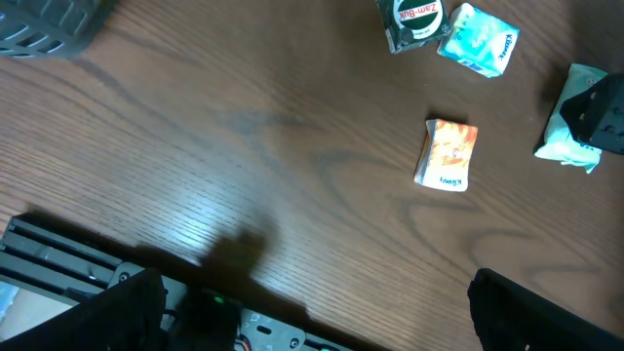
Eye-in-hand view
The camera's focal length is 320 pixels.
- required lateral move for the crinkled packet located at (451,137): Right.
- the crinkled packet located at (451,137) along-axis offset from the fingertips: 25.0 cm.
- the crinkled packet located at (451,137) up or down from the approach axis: Down.
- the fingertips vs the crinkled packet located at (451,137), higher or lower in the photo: Lower.
